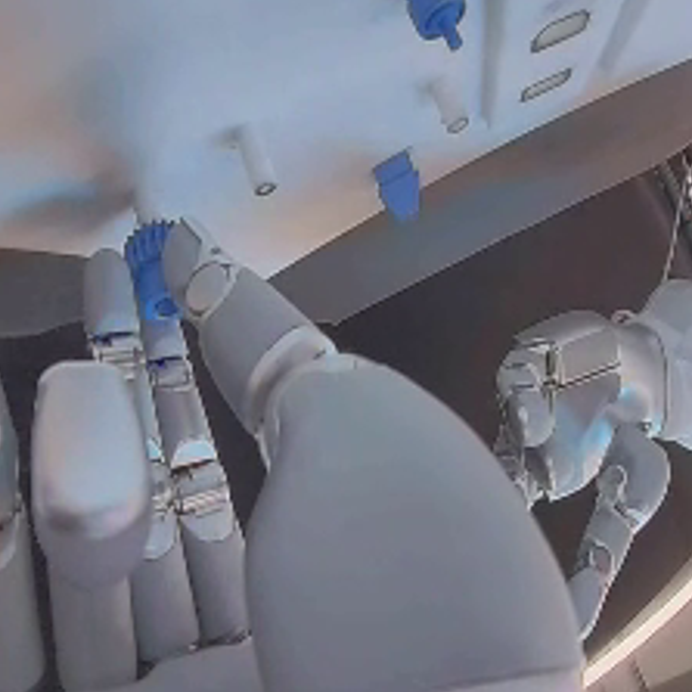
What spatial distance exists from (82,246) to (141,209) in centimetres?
3.0

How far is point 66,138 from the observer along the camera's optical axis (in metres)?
0.089

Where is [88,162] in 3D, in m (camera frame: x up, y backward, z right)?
(0.045, -0.103, -0.073)

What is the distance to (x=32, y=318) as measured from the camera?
0.548ft

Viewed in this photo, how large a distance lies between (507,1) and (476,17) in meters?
0.014

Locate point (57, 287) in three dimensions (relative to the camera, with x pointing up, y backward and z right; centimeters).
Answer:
(2.4, -15.6, -12.6)

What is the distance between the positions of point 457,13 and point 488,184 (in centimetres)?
24.4

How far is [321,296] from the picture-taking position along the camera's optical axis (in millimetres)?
448

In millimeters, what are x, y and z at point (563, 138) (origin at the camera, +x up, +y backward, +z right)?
(121, -275, 159)

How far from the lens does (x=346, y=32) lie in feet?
0.357

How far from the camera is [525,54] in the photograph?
0.461 feet

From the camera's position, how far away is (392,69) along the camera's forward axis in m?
0.135

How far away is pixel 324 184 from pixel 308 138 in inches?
1.85

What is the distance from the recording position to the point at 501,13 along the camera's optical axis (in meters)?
0.116

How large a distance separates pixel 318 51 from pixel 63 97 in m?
0.070

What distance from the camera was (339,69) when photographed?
124 millimetres

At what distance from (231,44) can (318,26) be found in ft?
0.079

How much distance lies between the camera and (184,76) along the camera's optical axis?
0.095m

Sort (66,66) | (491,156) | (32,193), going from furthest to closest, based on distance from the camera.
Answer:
(491,156) > (32,193) > (66,66)

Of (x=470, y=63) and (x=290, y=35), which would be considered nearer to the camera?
(x=290, y=35)

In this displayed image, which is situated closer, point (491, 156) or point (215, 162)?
point (215, 162)

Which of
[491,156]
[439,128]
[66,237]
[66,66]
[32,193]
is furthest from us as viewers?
[491,156]

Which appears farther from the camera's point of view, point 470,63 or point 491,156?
point 491,156
